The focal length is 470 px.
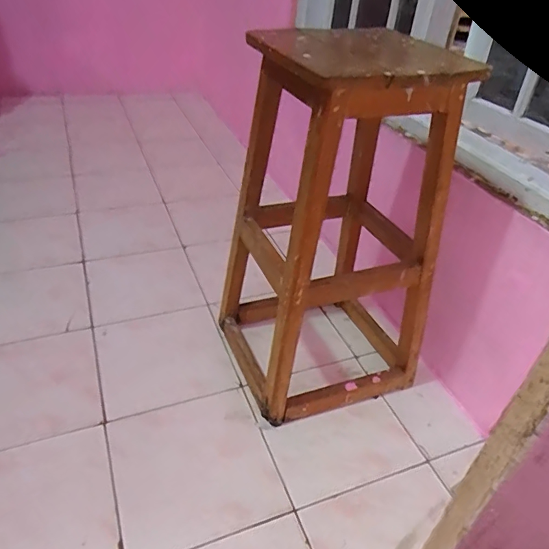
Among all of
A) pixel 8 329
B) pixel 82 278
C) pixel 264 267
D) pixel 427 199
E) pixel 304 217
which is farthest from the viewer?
pixel 82 278

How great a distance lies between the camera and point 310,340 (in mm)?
1154

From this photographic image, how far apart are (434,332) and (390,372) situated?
13.7 cm

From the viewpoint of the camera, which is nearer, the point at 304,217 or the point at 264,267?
the point at 304,217

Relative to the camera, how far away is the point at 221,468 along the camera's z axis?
2.929 ft

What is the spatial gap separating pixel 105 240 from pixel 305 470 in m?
0.926

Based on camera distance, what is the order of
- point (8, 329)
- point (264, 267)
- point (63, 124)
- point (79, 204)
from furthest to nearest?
point (63, 124)
point (79, 204)
point (8, 329)
point (264, 267)

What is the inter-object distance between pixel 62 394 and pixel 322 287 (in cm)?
64.6

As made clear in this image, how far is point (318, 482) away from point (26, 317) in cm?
84.1

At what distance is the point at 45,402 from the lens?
1019mm

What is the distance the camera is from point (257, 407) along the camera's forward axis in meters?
1.037

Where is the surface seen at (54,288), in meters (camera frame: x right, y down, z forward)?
(-0.618, 0.039, 1.312)

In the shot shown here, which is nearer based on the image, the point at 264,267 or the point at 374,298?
the point at 264,267

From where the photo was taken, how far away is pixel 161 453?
0.896 metres

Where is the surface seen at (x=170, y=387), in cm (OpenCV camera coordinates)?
(-24.3, 26.4, 109.8)

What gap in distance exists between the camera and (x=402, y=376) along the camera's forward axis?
3.497ft

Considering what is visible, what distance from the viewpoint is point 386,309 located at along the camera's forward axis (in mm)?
1326

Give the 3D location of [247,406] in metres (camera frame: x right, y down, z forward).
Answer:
(-0.059, 0.289, 1.022)

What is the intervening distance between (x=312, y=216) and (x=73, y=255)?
36.74 inches

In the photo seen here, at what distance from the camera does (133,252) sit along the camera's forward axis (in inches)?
56.35

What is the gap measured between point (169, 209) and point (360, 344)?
87.2cm

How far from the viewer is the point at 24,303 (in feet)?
4.131
